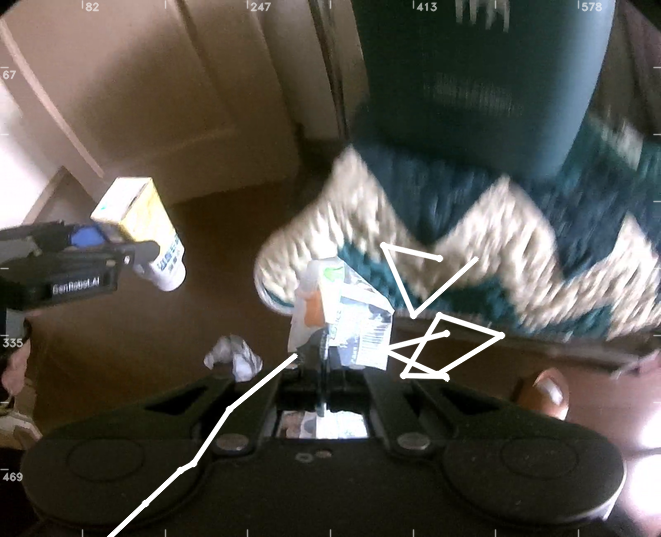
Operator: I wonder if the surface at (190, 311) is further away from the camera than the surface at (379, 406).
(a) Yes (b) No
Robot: (a)
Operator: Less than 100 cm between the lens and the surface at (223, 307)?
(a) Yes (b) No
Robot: (a)
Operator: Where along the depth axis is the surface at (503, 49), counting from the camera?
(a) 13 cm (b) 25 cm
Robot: (a)
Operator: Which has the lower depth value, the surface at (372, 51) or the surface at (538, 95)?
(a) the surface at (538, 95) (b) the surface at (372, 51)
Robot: (a)
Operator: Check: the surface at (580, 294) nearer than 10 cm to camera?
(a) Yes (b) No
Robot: (b)
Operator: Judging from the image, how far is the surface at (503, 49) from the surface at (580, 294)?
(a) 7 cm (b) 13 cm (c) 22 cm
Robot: (c)
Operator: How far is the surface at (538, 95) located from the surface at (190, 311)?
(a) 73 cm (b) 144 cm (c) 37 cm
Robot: (a)
